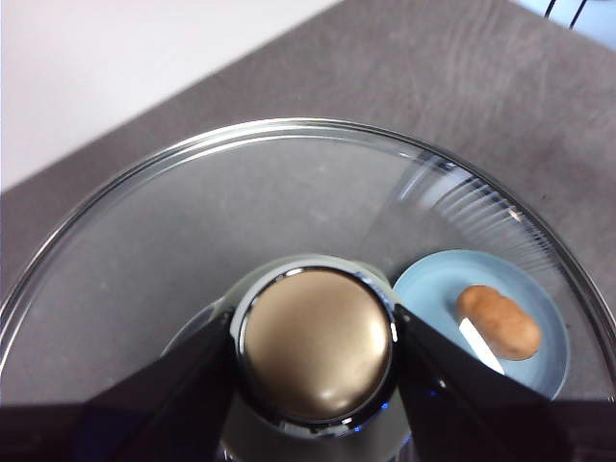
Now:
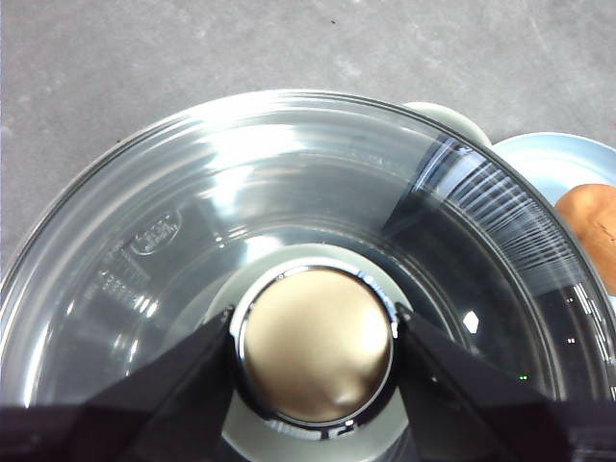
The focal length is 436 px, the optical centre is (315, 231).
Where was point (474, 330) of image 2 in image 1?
hidden
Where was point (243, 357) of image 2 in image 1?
moved
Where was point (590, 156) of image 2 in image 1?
[482, 262]
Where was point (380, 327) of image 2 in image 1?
moved
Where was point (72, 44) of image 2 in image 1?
[140, 220]
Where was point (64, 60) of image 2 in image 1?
[136, 231]
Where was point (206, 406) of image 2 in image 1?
on the gripper
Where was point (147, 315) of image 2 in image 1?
hidden
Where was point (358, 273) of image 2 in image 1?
moved
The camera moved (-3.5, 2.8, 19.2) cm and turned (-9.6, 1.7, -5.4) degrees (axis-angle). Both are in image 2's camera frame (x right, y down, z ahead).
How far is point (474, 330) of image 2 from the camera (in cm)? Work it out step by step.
Match in image 1: hidden, so can't triangulate
Depth ≈ 20.9 cm
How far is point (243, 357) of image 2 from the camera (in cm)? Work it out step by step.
Match in image 1: it moved, so can't triangulate
Depth ≈ 10.6 cm
